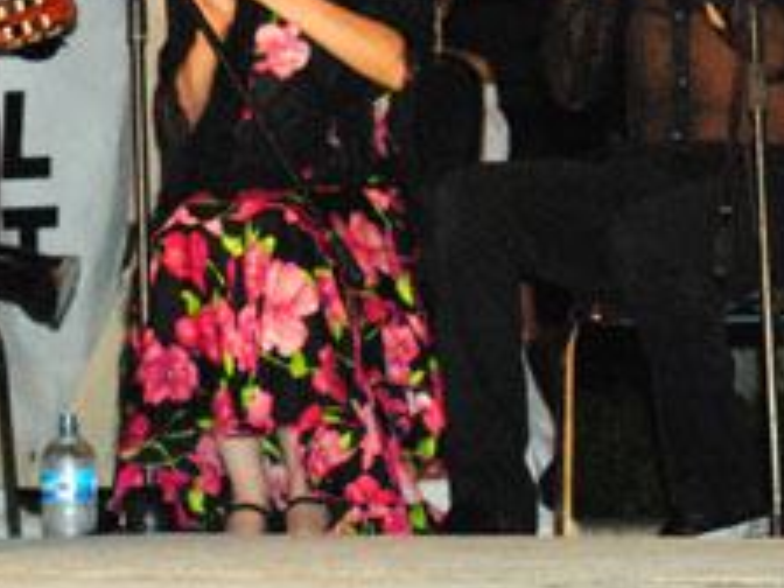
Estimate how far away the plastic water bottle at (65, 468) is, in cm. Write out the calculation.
Endpoints: (69, 414), (69, 539)
True size ≈ 25.3 cm
Size in the image = 539 − 414 = 125 px
Focal length ≈ 3330 px
Distance from the camera = focal length × true size ÷ size in the image = 3330 × 25.3 ÷ 125 = 674.0 cm
